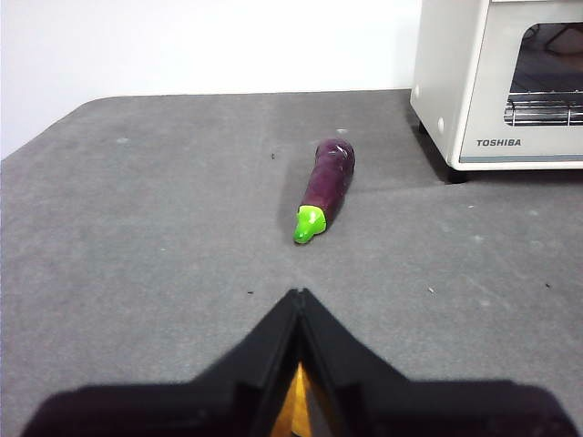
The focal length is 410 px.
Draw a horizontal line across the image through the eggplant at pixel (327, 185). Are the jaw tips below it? yes
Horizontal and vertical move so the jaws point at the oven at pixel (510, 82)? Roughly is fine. 7 in to the right, then 2 in up
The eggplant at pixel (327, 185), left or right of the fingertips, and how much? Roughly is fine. 1 in to the right
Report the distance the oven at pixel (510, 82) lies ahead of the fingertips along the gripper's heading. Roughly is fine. about 11 in
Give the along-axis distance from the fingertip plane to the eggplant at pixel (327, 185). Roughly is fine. about 11 in
